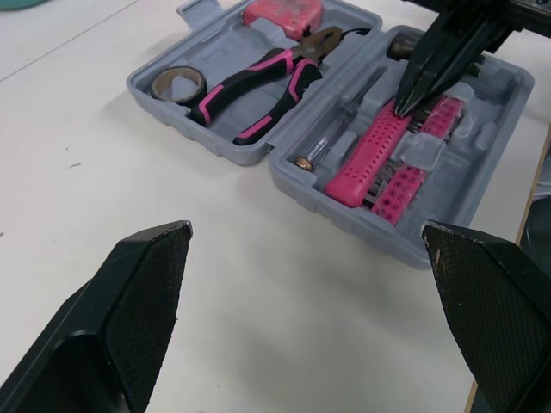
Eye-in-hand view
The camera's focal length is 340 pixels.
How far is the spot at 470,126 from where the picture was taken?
Around 9.2 inches

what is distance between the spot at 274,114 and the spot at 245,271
Around 4.3 inches

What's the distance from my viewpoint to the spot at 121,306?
Around 2.4 inches

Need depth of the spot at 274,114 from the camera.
Around 9.2 inches

